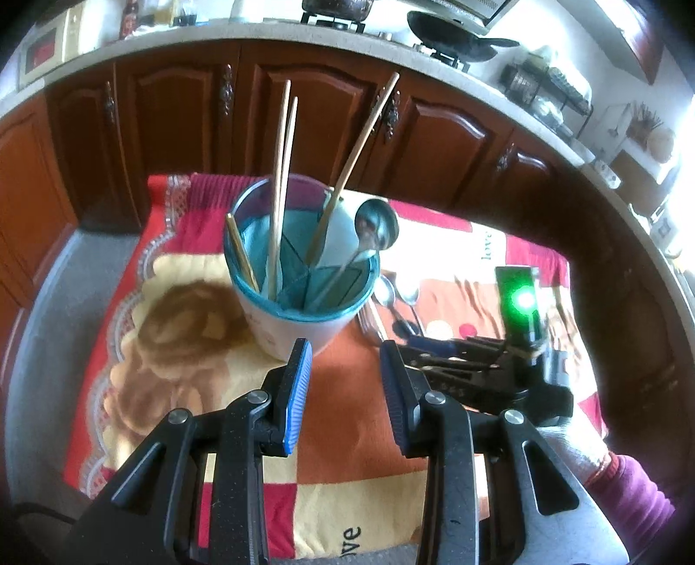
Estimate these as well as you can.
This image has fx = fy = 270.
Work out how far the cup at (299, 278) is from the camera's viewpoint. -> 23.0cm from the camera.
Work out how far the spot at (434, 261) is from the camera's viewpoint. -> 39.6cm from the camera.
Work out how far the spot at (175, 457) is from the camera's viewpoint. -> 5.0cm from the camera.
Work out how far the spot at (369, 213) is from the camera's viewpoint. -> 18.7cm from the camera.
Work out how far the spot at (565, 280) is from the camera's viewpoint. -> 47.0cm from the camera.
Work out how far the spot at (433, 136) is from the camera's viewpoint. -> 65.2cm from the camera.
